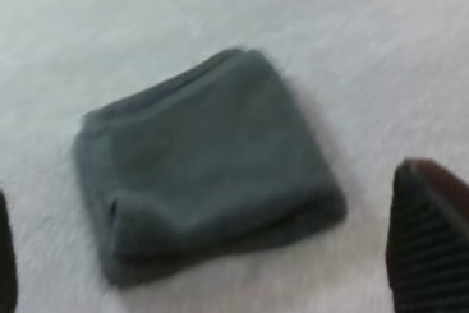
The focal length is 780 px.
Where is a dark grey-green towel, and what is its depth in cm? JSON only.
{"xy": [205, 165], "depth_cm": 50.1}
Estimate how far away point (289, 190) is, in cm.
46.2
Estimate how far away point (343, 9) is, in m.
0.60
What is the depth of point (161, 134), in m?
0.53
